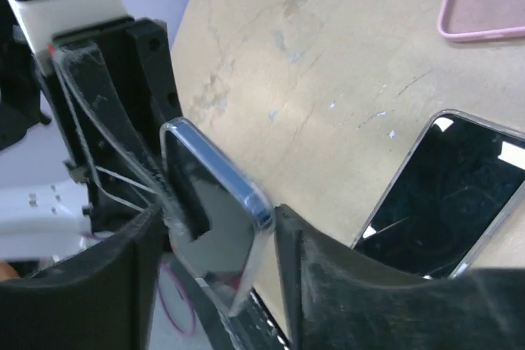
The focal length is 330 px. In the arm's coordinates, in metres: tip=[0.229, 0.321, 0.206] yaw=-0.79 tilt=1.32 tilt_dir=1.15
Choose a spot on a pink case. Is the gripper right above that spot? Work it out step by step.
Pink case: at (494, 12)
Spot straight below the gripper: (224, 211)
Gap right in the image ≈ 0.074 m
Gap up in the image ≈ 0.145 m
Image right, in the arm's axes = (cos(yaw), sin(yaw)) = (cos(-0.79), sin(-0.79)) = (0.704, -0.710)
Image up, in the arm's axes = (-sin(yaw), cos(yaw)) = (0.710, 0.704)
Move = gap right × image right + gap up × image up = 0.074 × (0.704, -0.710) + 0.145 × (0.710, 0.704) = (0.155, 0.050) m
Target = tip + move = (0.229, 0.321) + (0.155, 0.050) = (0.384, 0.371) m
Length of the move = √(0.155² + 0.050²) = 0.163 m
Lined up (within 0.02 m)? 0.163 ≥ 0.02, so no
